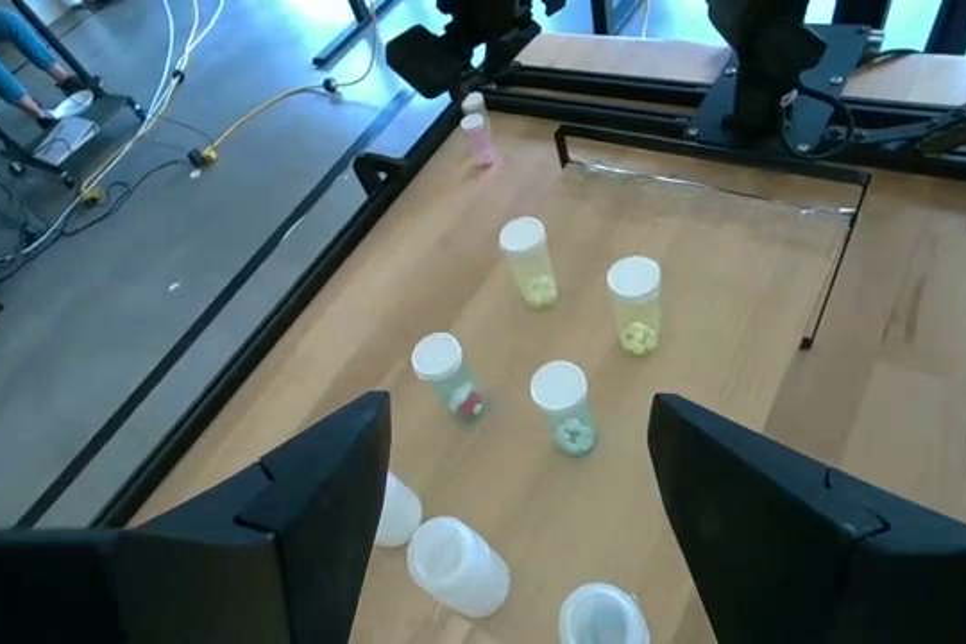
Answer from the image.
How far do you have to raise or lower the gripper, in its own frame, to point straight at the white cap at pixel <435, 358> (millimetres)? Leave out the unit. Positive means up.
-63
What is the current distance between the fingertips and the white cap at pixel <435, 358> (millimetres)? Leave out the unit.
196
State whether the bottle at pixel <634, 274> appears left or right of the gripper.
right
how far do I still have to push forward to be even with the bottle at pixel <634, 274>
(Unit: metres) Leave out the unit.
0.191
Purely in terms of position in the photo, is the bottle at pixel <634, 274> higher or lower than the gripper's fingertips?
higher
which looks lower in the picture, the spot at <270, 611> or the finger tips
the spot at <270, 611>
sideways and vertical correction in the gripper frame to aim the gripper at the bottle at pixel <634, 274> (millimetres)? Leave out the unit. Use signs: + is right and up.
[74, -20]
